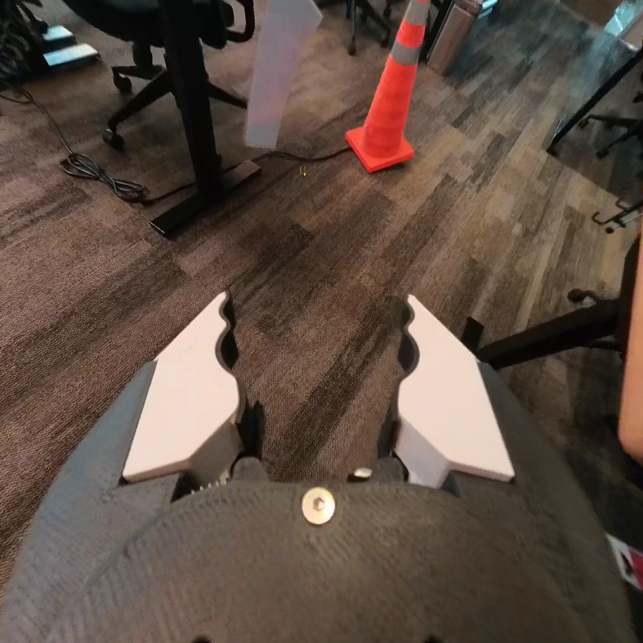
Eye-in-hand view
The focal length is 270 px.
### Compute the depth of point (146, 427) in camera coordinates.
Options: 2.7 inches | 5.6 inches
2.7 inches

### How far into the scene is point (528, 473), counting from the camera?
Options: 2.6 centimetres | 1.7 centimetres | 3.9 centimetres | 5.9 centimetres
5.9 centimetres

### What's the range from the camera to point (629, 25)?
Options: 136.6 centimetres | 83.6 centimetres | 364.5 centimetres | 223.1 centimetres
364.5 centimetres

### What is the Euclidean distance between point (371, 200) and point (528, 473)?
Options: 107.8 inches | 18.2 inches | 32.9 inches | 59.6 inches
59.6 inches

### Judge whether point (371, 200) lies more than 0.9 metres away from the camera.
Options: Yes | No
Yes

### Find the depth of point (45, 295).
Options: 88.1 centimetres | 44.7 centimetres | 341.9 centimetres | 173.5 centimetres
88.1 centimetres

